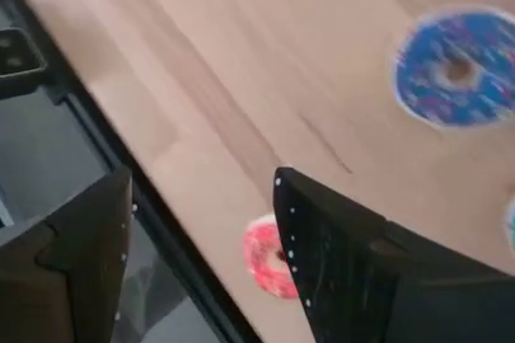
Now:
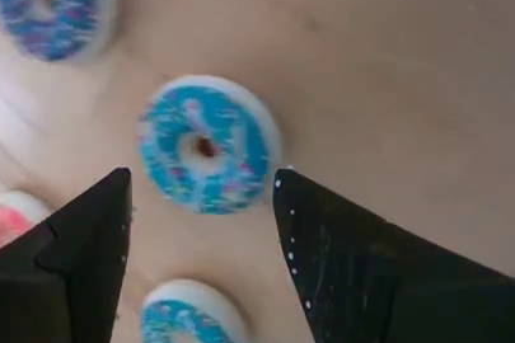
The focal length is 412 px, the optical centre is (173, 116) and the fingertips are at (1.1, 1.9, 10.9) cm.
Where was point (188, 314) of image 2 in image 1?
out of view
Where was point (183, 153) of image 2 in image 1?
out of view
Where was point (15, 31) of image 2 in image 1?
[413, 91]
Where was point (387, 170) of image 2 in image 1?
out of view
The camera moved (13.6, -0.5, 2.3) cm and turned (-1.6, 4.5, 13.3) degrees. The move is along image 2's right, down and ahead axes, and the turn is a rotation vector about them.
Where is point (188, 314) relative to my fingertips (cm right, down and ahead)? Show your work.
In image 1: out of view, so can't triangulate
Depth ≈ 16.4 cm
Right of the camera = (x − centre x) × depth / focal length = (188 − 173) × 16.4 / 412 = 0.6 cm
Down from the camera = (y − centre y) × depth / focal length = (314 − 116) × 16.4 / 412 = 7.9 cm
From the fingertips = (right, down, depth) − fingertips = (0.6, 7.9, 16.4) − (1.1, 1.9, 10.9) = (-0.5, 6.0, 5.5) cm
Between the fingers? no
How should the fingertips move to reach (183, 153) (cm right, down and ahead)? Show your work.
In image 1: out of view, so can't triangulate
Depth ≈ 13.3 cm
Right of the camera = (x − centre x) × depth / focal length = (183 − 173) × 13.3 / 412 = 0.3 cm
Down from the camera = (y − centre y) × depth / focal length = (153 − 116) × 13.3 / 412 = 1.2 cm
From the fingertips = (right, down, depth) − fingertips = (0.3, 1.2, 13.3) − (1.1, 1.9, 10.9) = (-0.8, -0.7, 2.4) cm
Between the fingers? no
